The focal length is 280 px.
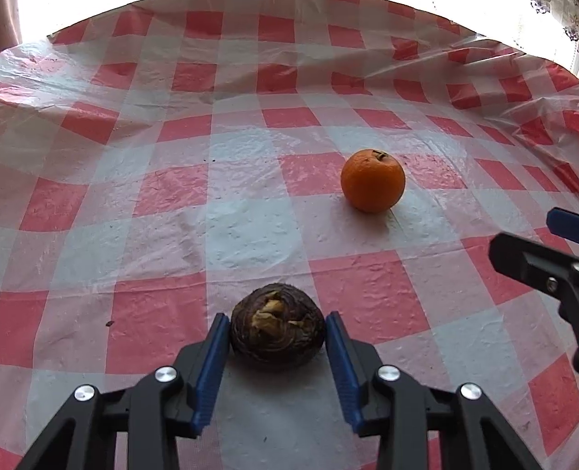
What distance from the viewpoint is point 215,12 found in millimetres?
324

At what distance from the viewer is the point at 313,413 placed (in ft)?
0.34

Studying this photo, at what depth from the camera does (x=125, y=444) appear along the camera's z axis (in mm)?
84

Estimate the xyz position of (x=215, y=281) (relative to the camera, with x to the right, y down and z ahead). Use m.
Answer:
(-0.039, 0.025, 0.147)

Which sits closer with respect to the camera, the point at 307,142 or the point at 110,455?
the point at 110,455

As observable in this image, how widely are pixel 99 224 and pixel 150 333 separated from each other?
0.10 m

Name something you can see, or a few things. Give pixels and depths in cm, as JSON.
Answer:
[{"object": "counter", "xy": [96, 234], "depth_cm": 16.7}, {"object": "dark brown fruit", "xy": [278, 335], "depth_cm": 10.5}]

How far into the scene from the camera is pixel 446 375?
0.11 m

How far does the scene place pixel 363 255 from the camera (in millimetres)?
164

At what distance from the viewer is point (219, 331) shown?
102 mm

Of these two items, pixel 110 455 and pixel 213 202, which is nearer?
pixel 110 455

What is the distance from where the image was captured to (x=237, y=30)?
345 millimetres

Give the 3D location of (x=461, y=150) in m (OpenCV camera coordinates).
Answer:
(0.202, -0.101, 0.279)

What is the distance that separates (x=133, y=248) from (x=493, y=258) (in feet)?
0.65

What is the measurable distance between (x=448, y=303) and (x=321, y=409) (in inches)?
3.74

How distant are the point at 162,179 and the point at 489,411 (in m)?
0.24

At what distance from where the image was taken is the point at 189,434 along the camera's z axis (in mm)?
57

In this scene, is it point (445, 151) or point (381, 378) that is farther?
point (445, 151)
